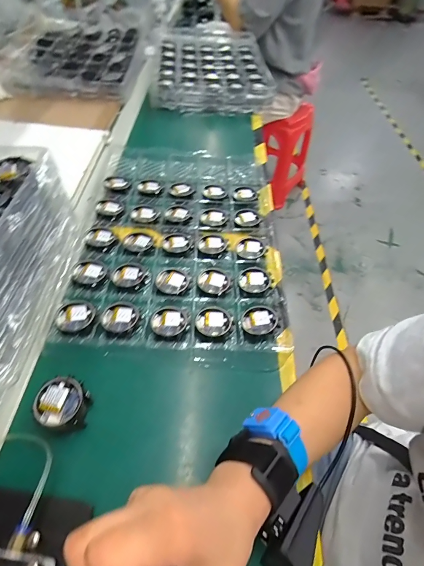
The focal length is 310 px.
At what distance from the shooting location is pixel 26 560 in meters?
0.211

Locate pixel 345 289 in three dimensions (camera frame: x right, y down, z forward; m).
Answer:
(0.599, 0.028, 1.434)

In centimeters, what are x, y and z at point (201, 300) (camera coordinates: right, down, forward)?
(-1.4, 2.4, 41.7)

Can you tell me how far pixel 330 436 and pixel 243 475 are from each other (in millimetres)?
91

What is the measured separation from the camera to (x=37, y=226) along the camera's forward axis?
1.206 ft

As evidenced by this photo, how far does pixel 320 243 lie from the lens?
5.399 feet

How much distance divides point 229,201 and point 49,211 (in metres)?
0.292

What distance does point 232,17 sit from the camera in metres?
1.240

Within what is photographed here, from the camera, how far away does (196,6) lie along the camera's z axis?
4.847 ft

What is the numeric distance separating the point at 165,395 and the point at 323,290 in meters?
1.190

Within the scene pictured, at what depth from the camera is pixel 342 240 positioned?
5.380 feet

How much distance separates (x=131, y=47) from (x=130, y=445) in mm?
1048

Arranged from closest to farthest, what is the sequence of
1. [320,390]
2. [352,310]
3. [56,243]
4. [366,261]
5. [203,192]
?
[320,390] → [56,243] → [203,192] → [352,310] → [366,261]

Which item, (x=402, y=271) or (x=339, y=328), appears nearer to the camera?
(x=339, y=328)

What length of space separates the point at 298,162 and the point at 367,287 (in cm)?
87.1

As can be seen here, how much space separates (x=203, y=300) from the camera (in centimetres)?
41.7

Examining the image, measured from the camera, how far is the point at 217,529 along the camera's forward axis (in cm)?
18.7

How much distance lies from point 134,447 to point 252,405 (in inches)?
5.60

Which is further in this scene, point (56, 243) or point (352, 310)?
point (352, 310)

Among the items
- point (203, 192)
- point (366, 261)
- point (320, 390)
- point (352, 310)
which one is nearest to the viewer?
point (320, 390)

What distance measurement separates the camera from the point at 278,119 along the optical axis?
58.27 inches

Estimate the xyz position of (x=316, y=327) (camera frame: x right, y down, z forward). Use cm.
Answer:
(42.6, 18.0, 129.5)
